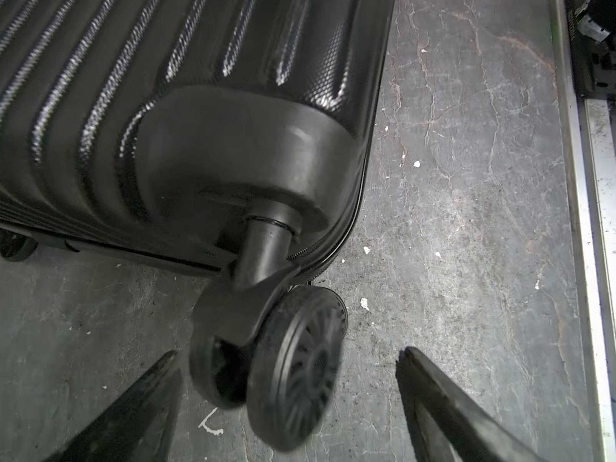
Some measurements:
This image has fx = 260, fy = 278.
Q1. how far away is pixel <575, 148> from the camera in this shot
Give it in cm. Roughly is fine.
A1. 30

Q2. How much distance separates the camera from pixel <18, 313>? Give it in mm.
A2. 293

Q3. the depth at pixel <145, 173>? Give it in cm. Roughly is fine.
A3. 9

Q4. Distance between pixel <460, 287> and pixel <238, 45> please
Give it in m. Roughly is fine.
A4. 0.28

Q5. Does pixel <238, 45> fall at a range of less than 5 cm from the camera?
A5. No.

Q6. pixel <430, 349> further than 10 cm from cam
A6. Yes.

